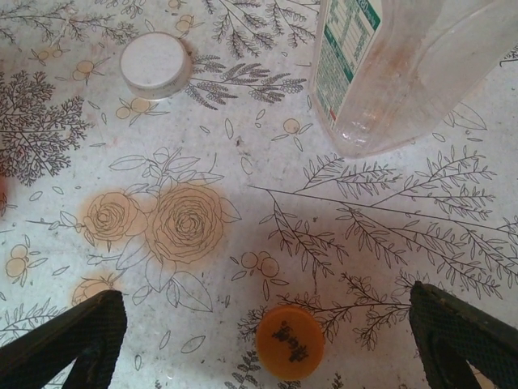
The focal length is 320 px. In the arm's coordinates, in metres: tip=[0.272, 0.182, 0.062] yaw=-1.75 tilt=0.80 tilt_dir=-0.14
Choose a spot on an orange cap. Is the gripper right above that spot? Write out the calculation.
Orange cap: at (290, 343)
Where the gripper would land: (271, 304)
Offset right in the picture ≈ 0.009 m
Offset up in the picture ≈ -0.016 m
Picture right, in the arm's axes = (cos(yaw), sin(yaw)) = (cos(-1.75), sin(-1.75)) = (-0.178, -0.984)
Picture up, in the arm's axes = (-sin(yaw), cos(yaw)) = (0.984, -0.178)
Move = offset right * picture right + offset up * picture up = 0.009 * (-0.178, -0.984) + (-0.016) * (0.984, -0.178) = (-0.017, -0.006) m
New position = tip + move = (0.272, 0.182) + (-0.017, -0.006) = (0.255, 0.176) m
Distance to move = sqrt((-0.017)^2 + (-0.006)^2) = 0.018 m
Lined up (within 0.02 m)? 0.018 < 0.02, so yes
